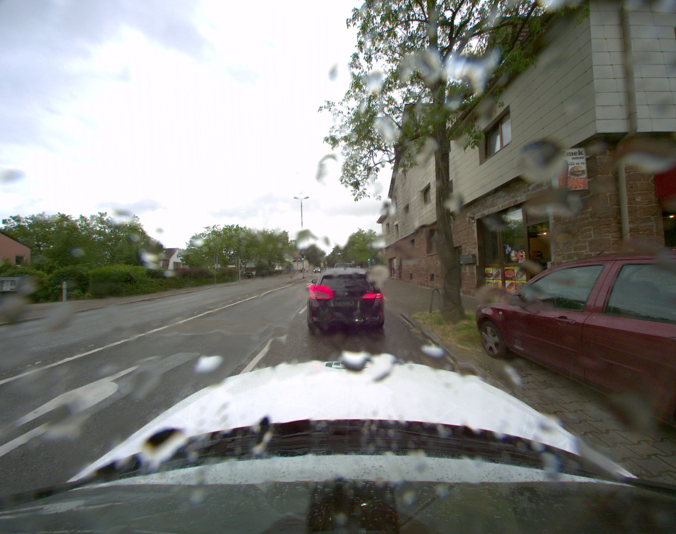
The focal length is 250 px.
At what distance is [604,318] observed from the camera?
7.23ft

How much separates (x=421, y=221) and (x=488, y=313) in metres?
12.0

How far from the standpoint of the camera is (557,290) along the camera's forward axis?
2.66 m

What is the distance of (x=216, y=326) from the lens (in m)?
6.66

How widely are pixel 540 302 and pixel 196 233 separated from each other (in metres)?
61.6

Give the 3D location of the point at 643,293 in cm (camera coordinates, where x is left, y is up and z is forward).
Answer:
(-266, -25, 224)

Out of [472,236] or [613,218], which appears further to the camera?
[472,236]

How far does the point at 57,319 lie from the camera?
9.54m

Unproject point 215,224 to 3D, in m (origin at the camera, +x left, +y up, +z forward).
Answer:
(27.52, 8.72, 54.54)

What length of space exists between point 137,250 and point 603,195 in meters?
48.6

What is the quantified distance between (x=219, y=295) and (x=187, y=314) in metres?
7.16

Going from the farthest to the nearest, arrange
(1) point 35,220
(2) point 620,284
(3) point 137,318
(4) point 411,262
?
(1) point 35,220, (4) point 411,262, (3) point 137,318, (2) point 620,284

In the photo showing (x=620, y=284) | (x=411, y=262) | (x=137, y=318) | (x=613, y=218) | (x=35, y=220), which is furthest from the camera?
(x=35, y=220)

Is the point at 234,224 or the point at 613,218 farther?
the point at 234,224

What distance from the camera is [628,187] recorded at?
17.5 ft

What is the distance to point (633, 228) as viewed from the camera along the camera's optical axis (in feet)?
17.3

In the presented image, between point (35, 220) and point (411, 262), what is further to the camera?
point (35, 220)

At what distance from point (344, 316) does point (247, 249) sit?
56062 millimetres

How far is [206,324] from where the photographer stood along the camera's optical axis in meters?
6.88

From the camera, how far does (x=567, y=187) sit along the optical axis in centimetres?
539

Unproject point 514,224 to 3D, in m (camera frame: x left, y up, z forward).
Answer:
(-6.31, 1.47, 9.30)

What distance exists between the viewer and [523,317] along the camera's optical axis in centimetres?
311

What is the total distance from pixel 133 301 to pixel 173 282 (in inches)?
308
